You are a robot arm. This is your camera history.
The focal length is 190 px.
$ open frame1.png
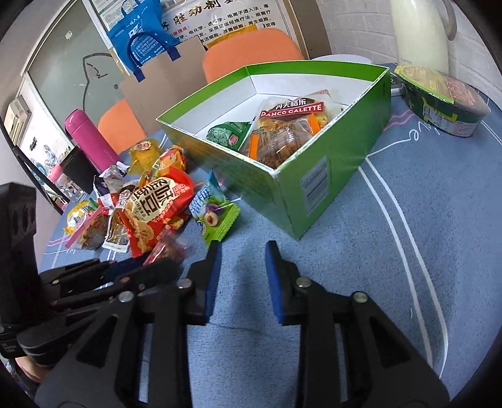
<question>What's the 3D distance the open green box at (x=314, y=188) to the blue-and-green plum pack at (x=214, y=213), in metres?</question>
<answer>The estimated distance from the blue-and-green plum pack at (x=214, y=213) to the open green box at (x=314, y=188) is 0.075 m.</answer>
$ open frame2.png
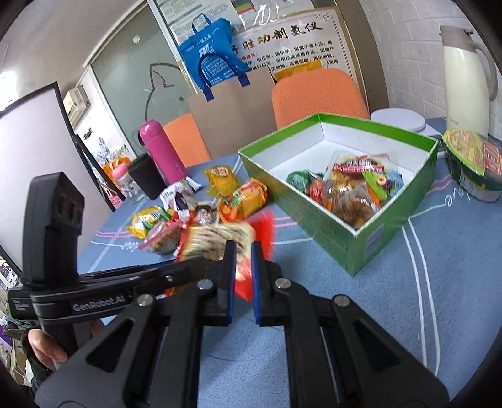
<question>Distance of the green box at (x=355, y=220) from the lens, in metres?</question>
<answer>The distance from the camera to the green box at (x=355, y=220) is 0.178 m.</answer>
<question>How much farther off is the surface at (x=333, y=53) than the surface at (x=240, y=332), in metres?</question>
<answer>The surface at (x=333, y=53) is farther from the camera than the surface at (x=240, y=332) by 0.523 m.</answer>
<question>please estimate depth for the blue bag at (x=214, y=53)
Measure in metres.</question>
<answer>In camera coordinates, the blue bag at (x=214, y=53) has a depth of 0.711 m.</answer>
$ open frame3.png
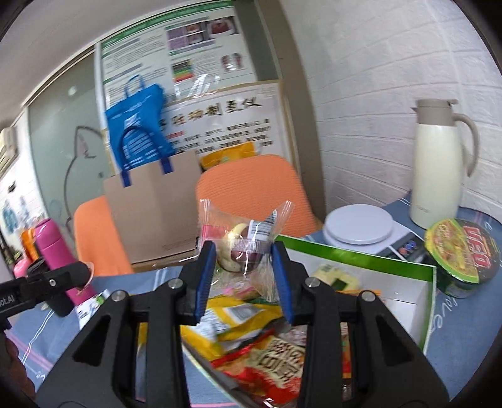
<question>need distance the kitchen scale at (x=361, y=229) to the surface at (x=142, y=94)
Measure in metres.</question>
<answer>The segment joining the kitchen scale at (x=361, y=229) and the surface at (x=142, y=94) has a length of 0.911 m.</answer>
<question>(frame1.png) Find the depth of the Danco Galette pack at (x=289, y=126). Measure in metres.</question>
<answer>The distance between the lens and the Danco Galette pack at (x=289, y=126) is 0.147 m.</answer>
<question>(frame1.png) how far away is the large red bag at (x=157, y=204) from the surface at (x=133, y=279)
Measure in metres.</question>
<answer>Going straight from the surface at (x=133, y=279) to the large red bag at (x=157, y=204) covers 0.084 m.</answer>
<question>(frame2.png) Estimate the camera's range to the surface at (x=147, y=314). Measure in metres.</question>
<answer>The estimated depth of the surface at (x=147, y=314) from the camera is 0.056 m.</answer>
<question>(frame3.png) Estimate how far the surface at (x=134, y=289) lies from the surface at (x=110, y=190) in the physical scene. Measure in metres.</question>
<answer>Measured in 3D, the distance from the surface at (x=110, y=190) to the surface at (x=134, y=289) is 0.484 m.</answer>
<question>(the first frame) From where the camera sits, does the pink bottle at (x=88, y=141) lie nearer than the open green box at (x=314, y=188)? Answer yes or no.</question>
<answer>no</answer>
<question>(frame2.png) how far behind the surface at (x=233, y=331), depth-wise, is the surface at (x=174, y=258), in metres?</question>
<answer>How much farther the surface at (x=174, y=258) is than the surface at (x=233, y=331) from the camera: 0.124 m.</answer>
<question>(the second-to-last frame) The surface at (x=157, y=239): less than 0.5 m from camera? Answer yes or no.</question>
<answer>yes</answer>
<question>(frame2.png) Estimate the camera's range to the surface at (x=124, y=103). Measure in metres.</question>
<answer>In camera coordinates, the surface at (x=124, y=103) has a depth of 1.194 m.</answer>
